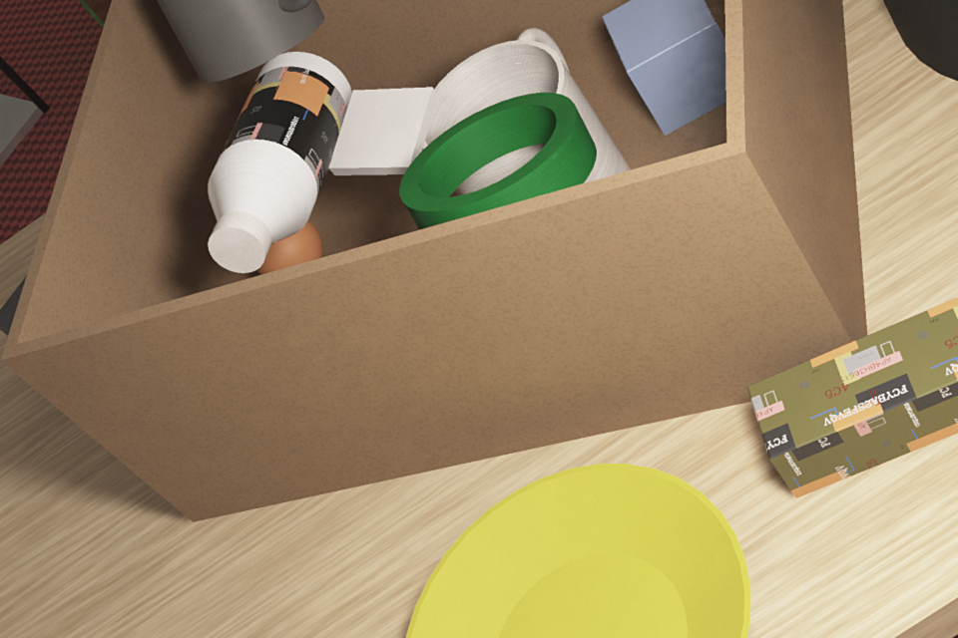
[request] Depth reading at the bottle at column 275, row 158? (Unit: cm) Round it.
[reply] 89
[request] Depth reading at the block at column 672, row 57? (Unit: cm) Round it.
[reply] 94
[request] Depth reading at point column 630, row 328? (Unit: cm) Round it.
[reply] 80
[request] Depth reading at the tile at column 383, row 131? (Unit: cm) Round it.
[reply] 93
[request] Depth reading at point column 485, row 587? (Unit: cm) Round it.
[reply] 84
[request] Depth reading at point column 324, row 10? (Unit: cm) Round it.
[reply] 105
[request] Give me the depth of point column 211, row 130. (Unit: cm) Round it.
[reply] 108
